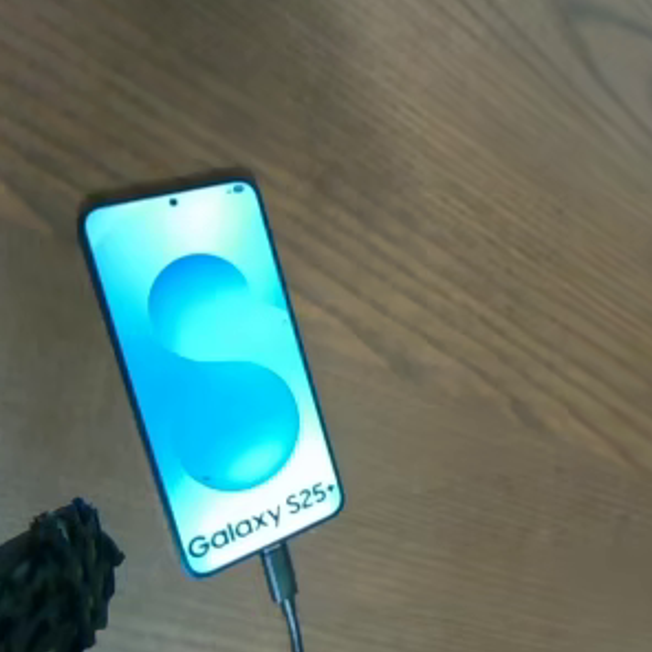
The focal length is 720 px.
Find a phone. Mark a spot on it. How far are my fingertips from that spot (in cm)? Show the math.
Where the fingertips would meet: at (425, 562), depth ≈ 9.5 cm
Phone: at (179, 252), depth ≈ 29.5 cm
Ahead = object depth - fingertip depth = 29.5 - 9.5 = 20.0 cm
Right of the fingertips ≈ -10.4 cm
Down from the fingertips ≈ -5.7 cm
Straight-line distance = √(ahead² + right² + down²) = √(20.0² + (-10.4)² + (-5.7)²) = 23.3 cm
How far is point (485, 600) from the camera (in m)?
0.382
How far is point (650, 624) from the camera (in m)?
0.452
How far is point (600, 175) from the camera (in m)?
0.451
